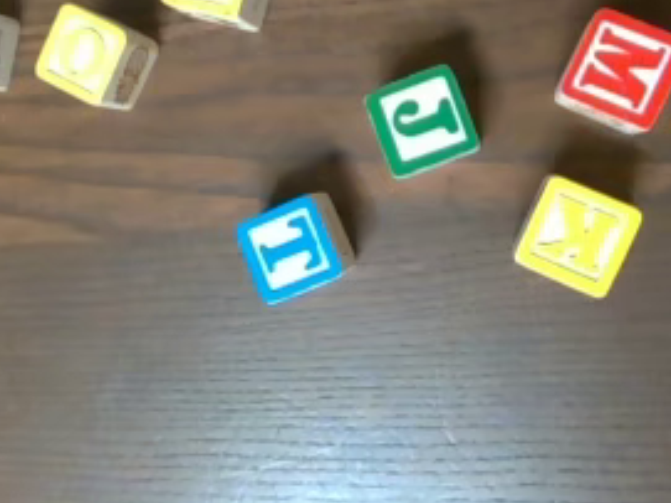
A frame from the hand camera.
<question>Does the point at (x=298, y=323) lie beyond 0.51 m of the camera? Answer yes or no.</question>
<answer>No</answer>
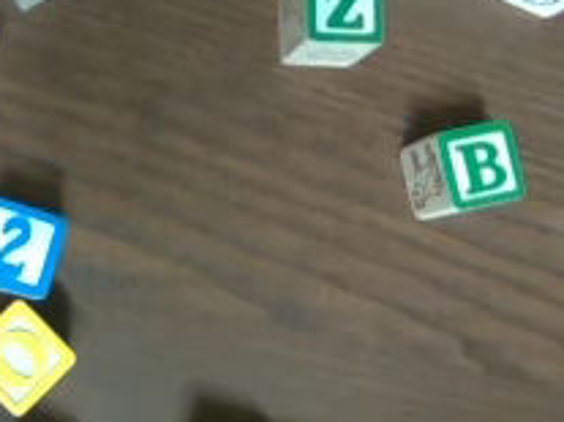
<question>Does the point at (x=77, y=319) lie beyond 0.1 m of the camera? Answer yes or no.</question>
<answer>Yes</answer>
